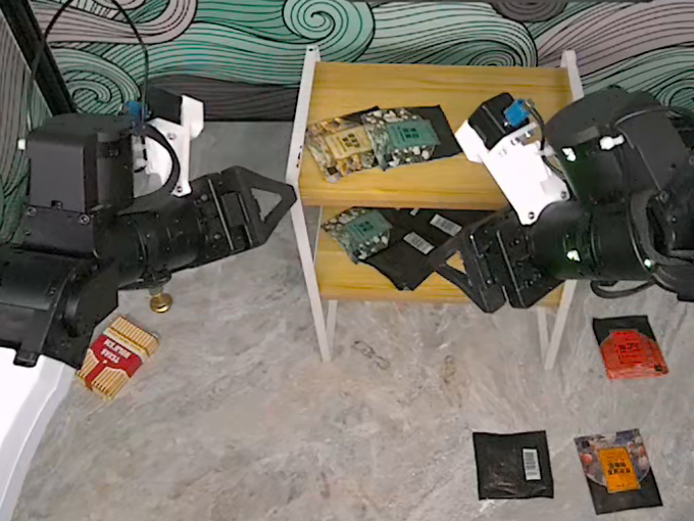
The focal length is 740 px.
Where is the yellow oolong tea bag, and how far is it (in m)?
(341, 145), 0.743 m
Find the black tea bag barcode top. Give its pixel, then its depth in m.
(510, 465), 0.869 m
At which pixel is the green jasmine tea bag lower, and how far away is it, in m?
(361, 231), 0.887 m
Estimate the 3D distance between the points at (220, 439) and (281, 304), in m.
0.196
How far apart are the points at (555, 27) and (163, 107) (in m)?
0.720
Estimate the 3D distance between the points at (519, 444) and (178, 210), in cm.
53.2
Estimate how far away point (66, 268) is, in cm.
45.2
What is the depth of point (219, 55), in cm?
120.9
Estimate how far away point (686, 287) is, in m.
0.419
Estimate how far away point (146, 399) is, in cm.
92.9
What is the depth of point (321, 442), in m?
0.893
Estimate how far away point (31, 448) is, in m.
0.440
